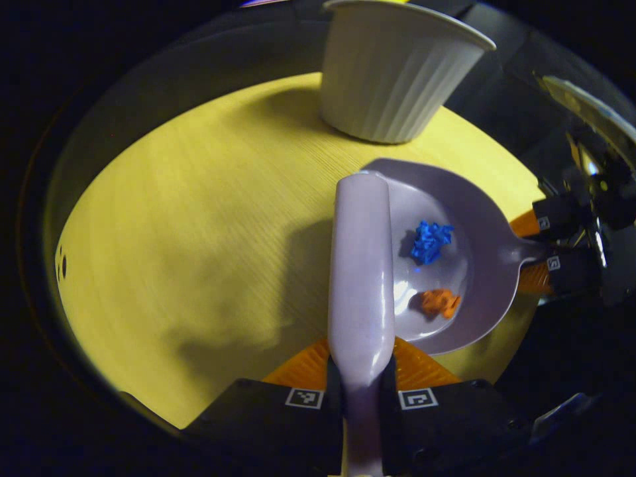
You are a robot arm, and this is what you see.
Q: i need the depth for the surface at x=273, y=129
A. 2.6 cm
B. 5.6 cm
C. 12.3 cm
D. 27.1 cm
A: D
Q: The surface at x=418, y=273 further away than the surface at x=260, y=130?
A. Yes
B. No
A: B
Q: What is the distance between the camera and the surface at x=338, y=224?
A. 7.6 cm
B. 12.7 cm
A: B
